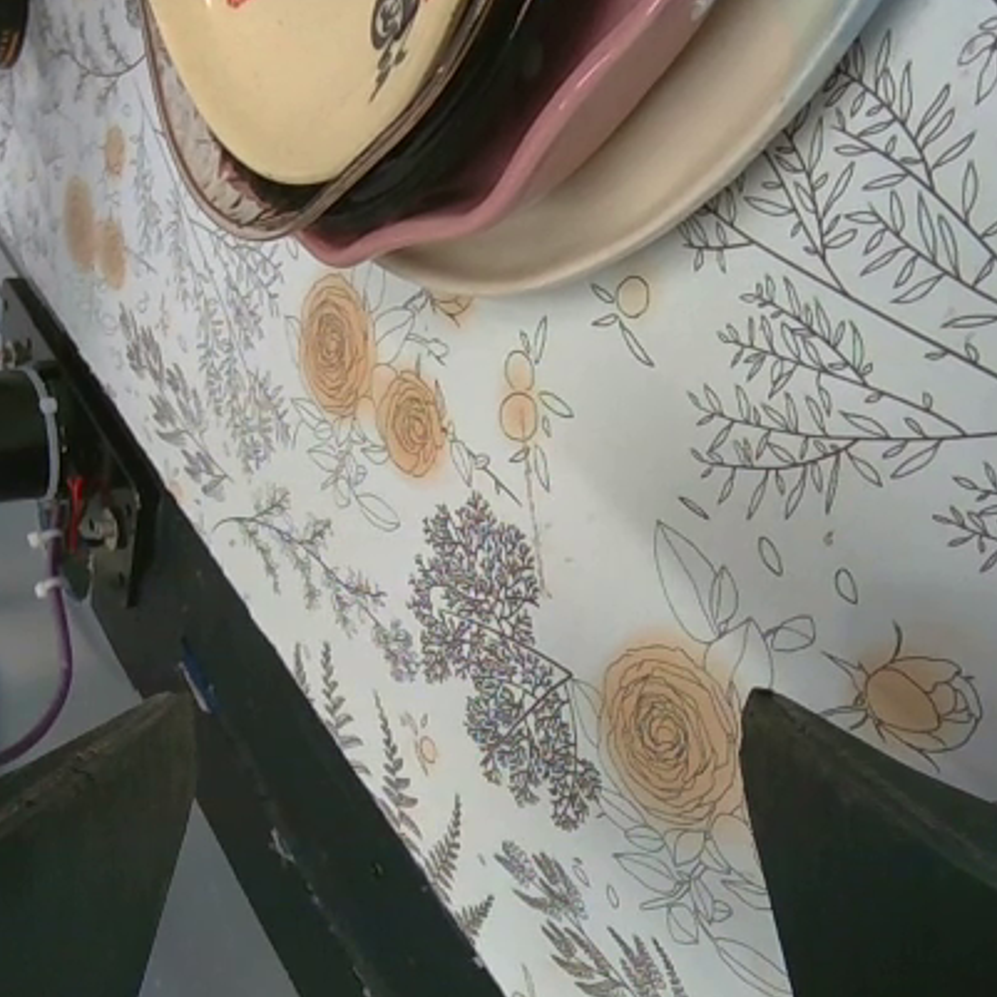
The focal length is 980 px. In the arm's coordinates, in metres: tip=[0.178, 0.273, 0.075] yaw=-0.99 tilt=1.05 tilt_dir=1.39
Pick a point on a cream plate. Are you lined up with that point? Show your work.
Cream plate: at (769, 43)
Spot straight below the gripper: (724, 645)
Error right in the picture ≈ 0.013 m
Error up in the picture ≈ 0.099 m
Picture right, in the arm's axes = (cos(yaw), sin(yaw)) = (cos(-0.99), sin(-0.99)) = (0.549, -0.836)
Picture up, in the arm's axes = (-sin(yaw), cos(yaw)) = (0.836, 0.549)
Move = error right * picture right + error up * picture up = 0.013 * (0.549, -0.836) + 0.099 * (0.836, 0.549) = (0.090, 0.043) m
Goal = tip + move = (0.178, 0.273) + (0.090, 0.043) = (0.268, 0.316) m
Length of the move = sqrt(0.090^2 + 0.043^2) = 0.100 m
Lined up (within 0.02 m)? 0.100 >= 0.02, so no
